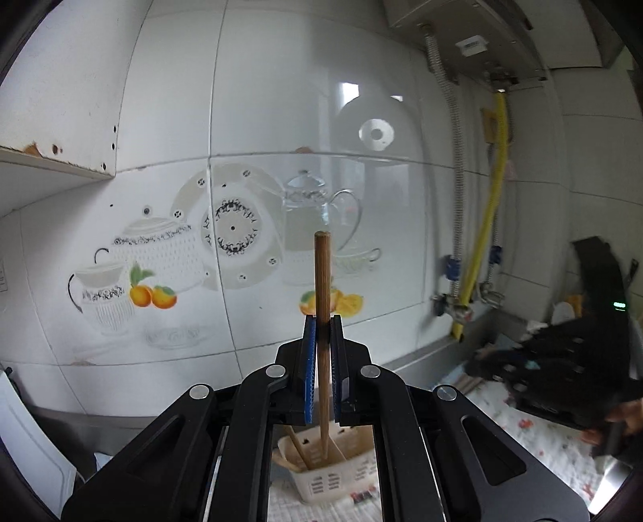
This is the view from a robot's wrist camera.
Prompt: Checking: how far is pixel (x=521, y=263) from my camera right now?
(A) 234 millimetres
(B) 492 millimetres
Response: (B) 492 millimetres

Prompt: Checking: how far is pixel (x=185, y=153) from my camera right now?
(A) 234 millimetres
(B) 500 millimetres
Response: (A) 234 millimetres

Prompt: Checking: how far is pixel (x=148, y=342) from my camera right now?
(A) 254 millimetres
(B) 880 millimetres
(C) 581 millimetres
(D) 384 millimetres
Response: (A) 254 millimetres

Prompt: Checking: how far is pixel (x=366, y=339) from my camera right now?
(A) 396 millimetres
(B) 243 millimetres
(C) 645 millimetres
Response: (A) 396 millimetres

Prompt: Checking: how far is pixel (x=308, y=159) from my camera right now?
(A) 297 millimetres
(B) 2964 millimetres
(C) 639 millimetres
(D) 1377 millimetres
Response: (A) 297 millimetres

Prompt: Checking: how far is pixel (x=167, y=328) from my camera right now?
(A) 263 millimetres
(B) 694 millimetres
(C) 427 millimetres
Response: (A) 263 millimetres

